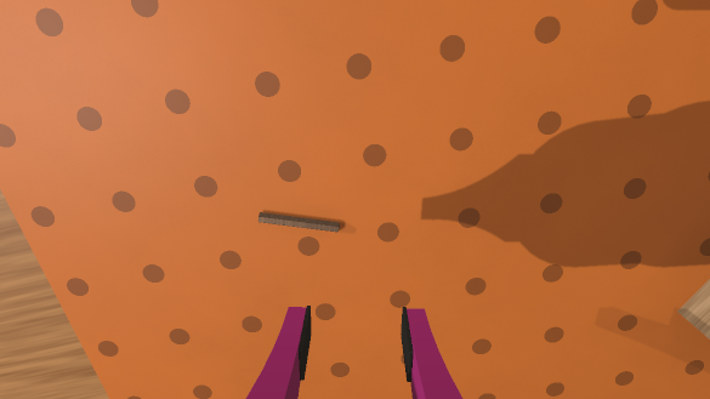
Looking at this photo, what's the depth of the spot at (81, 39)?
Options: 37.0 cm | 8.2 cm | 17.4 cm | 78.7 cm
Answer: 17.4 cm
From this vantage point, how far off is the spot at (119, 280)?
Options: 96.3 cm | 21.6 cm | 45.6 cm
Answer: 21.6 cm
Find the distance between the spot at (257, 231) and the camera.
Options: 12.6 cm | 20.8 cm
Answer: 20.8 cm
